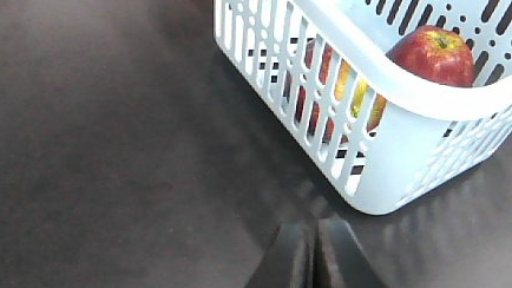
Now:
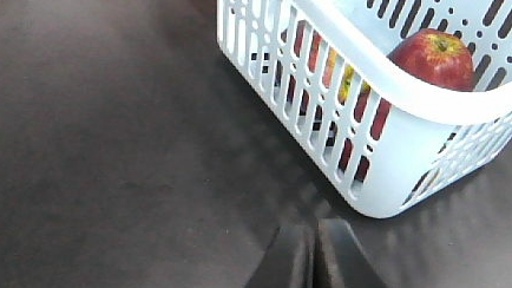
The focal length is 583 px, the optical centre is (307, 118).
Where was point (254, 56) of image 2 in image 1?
[251, 52]
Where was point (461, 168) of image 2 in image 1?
[458, 164]
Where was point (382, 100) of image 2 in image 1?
[378, 96]
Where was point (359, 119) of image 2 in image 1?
[355, 115]
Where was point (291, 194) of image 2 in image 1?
[288, 190]
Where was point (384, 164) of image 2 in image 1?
[380, 161]
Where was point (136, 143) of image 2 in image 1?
[134, 141]
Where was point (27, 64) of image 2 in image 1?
[26, 62]
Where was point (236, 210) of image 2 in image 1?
[235, 208]
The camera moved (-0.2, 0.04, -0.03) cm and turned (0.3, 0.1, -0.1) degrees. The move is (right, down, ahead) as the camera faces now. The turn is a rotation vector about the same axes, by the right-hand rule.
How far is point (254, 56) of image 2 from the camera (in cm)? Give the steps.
In image 1: (251, 52)
Lens distortion: small
With the camera's turn undone = (251, 52) rotated by (-0.3, -0.1, 0.1) degrees = (250, 55)
Disparity in x = 250 - 254 = -4 px, too small to triangulate
Depth ≈ 48.0 cm
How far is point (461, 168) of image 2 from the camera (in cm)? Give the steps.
In image 1: (458, 164)
Lens distortion: small
With the camera's turn undone = (458, 164) rotated by (-0.3, -0.1, 0.1) degrees = (457, 167)
Disparity in x = 457 - 461 = -4 px, too small to triangulate
Depth ≈ 43.8 cm
